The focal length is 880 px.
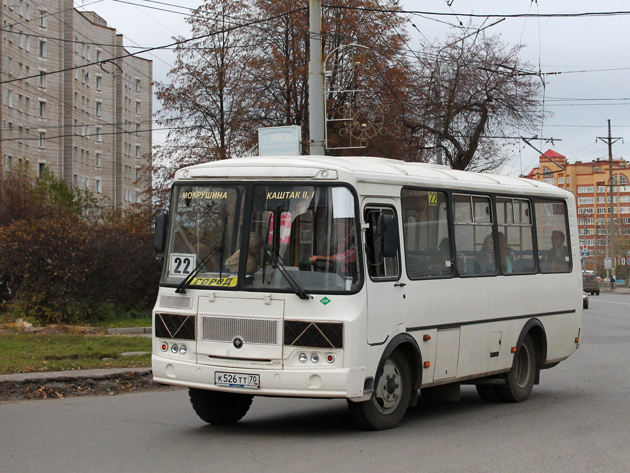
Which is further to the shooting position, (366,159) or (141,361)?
(141,361)

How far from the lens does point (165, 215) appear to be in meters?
8.97

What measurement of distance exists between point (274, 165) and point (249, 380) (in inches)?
81.6

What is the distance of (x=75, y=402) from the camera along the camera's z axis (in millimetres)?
11024

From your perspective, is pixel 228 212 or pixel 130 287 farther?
pixel 130 287

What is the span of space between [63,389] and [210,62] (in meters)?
21.8

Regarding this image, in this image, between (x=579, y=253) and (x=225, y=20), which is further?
(x=225, y=20)

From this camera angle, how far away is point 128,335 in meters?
18.7

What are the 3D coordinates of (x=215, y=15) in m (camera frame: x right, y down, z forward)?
(-3.64, -8.11, 32.10)

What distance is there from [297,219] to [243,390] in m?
1.67

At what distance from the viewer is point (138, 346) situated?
52.8 ft

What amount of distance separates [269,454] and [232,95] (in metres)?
24.8

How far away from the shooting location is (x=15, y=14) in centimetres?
6231

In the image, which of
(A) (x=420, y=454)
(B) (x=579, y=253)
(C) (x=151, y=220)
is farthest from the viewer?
(C) (x=151, y=220)

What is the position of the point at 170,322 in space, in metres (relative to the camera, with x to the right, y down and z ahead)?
(-1.42, 0.85, 8.64)

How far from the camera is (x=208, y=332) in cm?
838

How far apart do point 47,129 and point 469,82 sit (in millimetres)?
43946

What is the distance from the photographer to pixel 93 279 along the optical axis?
21.8 meters

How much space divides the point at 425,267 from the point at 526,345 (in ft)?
9.64

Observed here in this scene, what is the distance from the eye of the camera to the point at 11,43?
61715mm

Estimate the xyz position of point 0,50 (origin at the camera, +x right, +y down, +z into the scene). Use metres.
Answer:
(-21.45, -12.67, 59.71)

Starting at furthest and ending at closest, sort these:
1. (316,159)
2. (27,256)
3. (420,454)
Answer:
(27,256) → (316,159) → (420,454)

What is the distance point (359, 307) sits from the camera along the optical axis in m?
8.05
